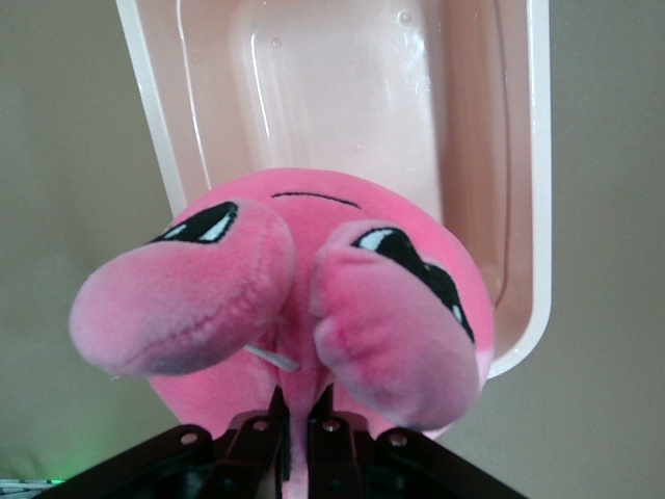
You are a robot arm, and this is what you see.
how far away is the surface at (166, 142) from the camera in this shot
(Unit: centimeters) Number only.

26.8

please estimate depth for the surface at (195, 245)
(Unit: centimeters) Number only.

11.8

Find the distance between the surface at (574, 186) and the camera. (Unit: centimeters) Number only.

37.2

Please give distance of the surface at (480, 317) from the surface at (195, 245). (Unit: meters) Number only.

0.122

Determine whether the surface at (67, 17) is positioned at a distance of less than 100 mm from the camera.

no

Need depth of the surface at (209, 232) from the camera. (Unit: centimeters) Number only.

12.2

